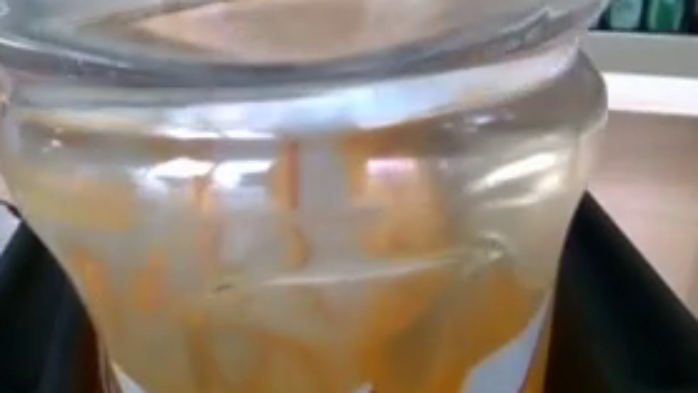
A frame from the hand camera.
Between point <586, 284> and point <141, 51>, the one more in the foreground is point <141, 51>.
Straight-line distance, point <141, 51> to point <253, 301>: 0.026 meters.
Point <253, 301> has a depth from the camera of 0.078 meters.
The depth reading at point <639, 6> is 1.784 meters.
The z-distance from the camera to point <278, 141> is 0.075 meters.
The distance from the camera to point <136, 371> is 0.081 meters.
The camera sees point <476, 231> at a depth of 0.081 meters.
